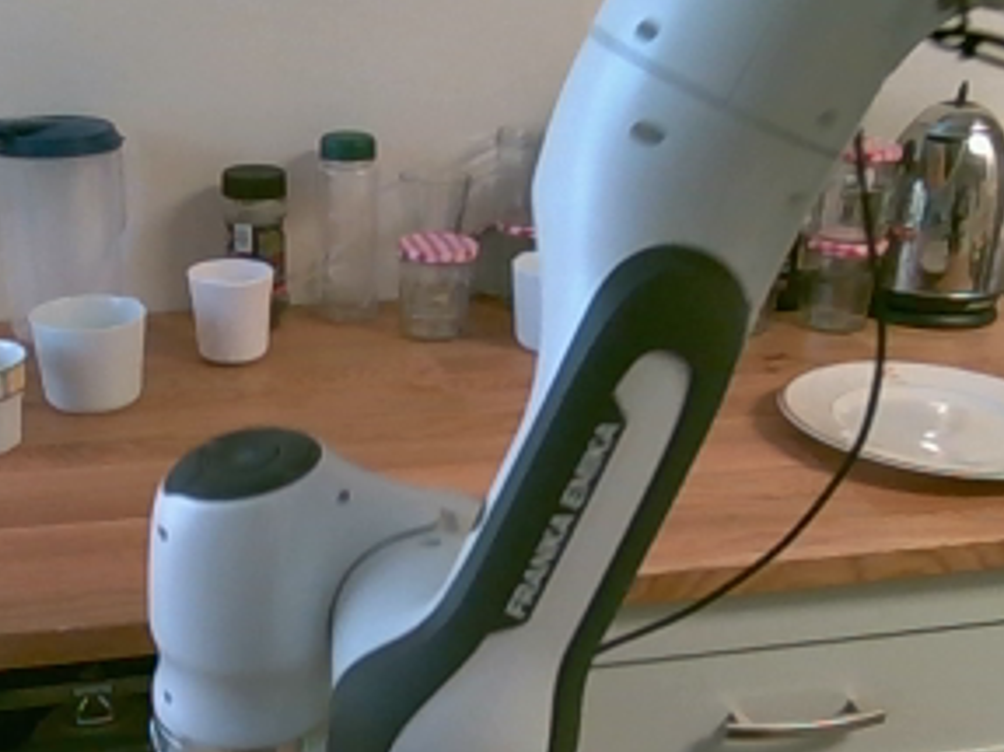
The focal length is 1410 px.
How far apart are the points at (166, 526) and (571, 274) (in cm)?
21.4
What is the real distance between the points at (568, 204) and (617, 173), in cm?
2.3
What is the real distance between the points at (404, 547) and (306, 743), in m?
0.107
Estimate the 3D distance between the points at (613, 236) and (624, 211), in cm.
1.0
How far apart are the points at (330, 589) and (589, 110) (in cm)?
23.7
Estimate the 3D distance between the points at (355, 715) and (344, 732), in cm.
11.4
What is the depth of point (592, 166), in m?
0.551
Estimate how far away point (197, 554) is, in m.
0.617
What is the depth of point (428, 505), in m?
0.666
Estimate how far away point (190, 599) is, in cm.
62.6
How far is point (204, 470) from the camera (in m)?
0.639
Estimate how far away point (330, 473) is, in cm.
63.4
